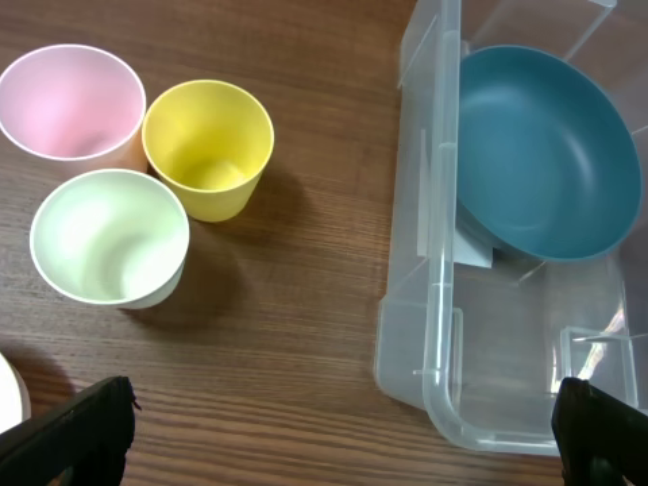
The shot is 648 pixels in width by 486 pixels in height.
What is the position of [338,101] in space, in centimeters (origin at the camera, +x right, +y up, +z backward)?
(1.3, 12.7, -39.4)

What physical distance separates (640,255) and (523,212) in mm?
117

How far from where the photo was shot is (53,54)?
10.48 inches

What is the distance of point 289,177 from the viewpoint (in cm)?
36.1

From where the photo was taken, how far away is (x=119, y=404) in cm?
9.2

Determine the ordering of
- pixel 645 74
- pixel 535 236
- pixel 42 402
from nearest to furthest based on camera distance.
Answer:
1. pixel 42 402
2. pixel 535 236
3. pixel 645 74

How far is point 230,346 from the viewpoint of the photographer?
31.3 cm

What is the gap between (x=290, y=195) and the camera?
35.7 cm

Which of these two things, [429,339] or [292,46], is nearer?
[429,339]

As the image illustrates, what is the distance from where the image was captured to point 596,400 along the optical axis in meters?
0.078

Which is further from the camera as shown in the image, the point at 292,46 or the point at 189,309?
the point at 292,46

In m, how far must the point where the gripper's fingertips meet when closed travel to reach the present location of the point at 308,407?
0.232

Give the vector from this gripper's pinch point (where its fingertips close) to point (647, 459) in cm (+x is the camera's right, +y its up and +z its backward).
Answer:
(4.6, 0.1, 3.1)

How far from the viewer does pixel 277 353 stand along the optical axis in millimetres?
318

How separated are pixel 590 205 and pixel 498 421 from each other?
20.8cm

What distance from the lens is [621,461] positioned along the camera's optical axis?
0.230 feet

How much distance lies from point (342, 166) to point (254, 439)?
22.1 centimetres

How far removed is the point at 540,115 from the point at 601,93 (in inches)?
2.05

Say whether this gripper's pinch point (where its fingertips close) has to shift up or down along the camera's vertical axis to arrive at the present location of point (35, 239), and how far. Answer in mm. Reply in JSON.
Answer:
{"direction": "up", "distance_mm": 36}

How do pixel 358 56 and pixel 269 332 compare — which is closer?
pixel 269 332

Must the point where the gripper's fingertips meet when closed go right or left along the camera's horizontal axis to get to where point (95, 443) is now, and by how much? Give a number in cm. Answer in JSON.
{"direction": "left", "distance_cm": 4.7}

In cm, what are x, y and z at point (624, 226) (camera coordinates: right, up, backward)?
(25.0, 1.4, -35.0)

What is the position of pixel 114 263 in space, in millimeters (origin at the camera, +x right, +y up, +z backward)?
(-145, -15, -310)

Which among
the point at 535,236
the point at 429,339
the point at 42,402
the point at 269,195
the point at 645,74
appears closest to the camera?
the point at 429,339

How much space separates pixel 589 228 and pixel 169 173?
0.348m

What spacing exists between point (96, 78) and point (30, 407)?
0.209 m

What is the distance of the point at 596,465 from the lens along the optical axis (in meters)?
0.079
